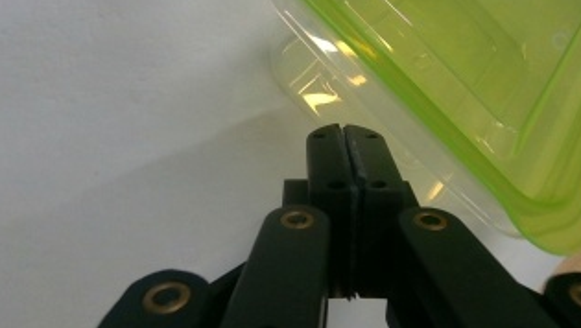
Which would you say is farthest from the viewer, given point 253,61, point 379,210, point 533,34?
point 533,34

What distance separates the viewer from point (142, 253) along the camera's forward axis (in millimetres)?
105

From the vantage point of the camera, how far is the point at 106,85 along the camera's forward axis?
4.66 inches

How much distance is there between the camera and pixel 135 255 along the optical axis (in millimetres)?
104

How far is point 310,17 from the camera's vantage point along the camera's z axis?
14.8 centimetres

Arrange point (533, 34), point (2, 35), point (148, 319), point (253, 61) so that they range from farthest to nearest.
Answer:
point (533, 34) → point (253, 61) → point (2, 35) → point (148, 319)

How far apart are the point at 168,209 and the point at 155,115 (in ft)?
0.095

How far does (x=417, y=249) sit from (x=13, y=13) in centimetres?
12.5

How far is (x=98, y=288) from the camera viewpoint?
99 millimetres

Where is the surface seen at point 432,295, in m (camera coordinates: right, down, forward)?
(0.022, 0.020, 0.060)

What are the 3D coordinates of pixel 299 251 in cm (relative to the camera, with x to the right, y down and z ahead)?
(0.2, 1.5, 6.6)

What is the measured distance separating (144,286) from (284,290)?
0.84 inches

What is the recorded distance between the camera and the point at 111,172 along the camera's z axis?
11.0 centimetres

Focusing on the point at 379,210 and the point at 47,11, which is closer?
the point at 379,210

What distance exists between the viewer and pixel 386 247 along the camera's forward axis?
0.081m

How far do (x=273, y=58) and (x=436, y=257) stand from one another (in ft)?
0.329

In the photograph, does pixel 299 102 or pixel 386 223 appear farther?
pixel 299 102

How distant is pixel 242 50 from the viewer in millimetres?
140

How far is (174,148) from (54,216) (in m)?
0.035

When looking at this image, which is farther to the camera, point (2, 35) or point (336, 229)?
point (2, 35)

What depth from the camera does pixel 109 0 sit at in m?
0.129

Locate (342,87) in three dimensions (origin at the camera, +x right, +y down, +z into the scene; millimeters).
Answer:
(19, -28, 148)

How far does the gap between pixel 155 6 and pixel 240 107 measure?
0.044 metres
